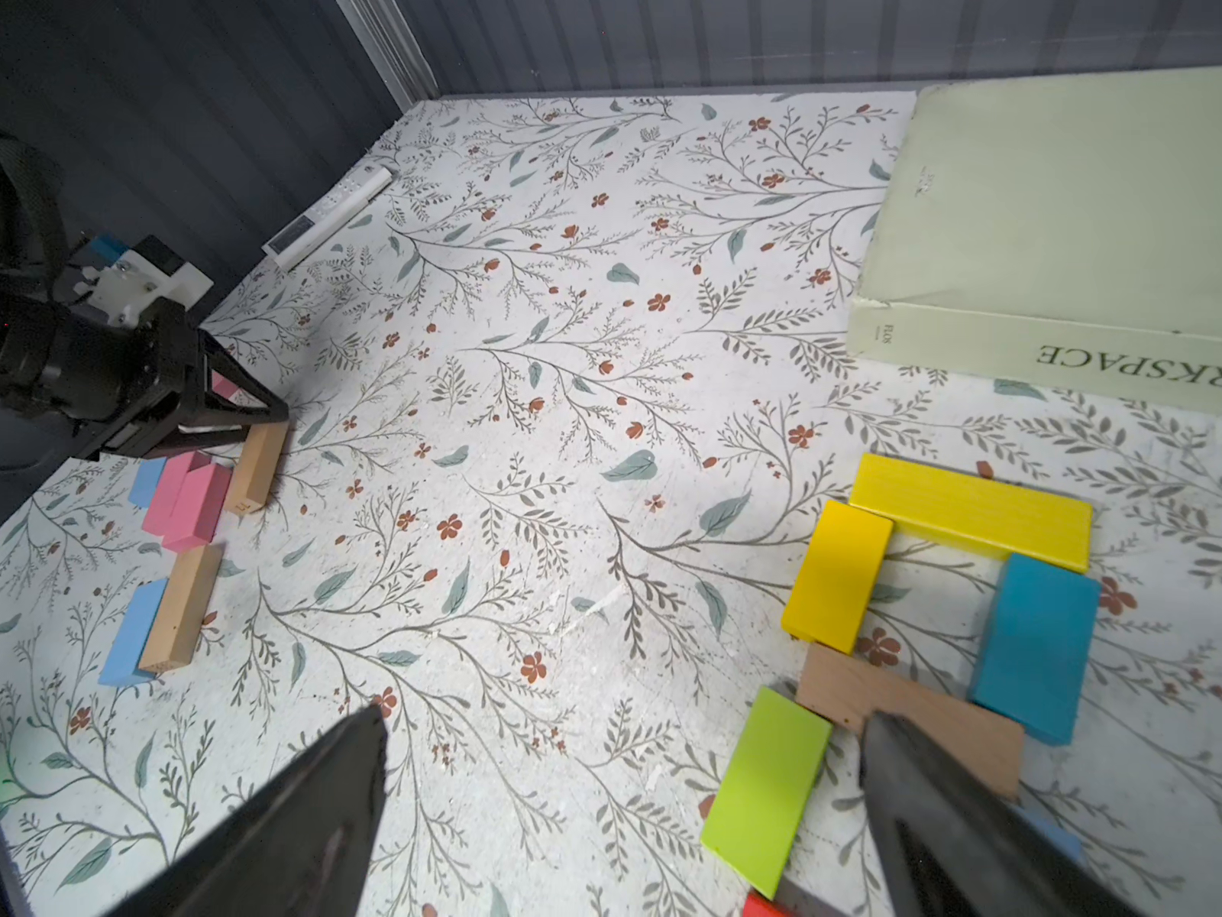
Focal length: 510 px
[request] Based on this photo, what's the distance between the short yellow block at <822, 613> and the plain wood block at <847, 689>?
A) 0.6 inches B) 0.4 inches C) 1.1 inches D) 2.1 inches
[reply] C)
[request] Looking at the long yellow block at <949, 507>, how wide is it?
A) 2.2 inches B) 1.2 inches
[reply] B)
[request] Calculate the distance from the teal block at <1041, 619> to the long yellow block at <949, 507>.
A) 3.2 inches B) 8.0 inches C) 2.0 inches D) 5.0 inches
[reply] C)
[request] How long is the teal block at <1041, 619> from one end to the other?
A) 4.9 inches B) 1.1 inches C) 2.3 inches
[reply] C)
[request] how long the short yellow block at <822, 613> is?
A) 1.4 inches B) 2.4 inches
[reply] B)
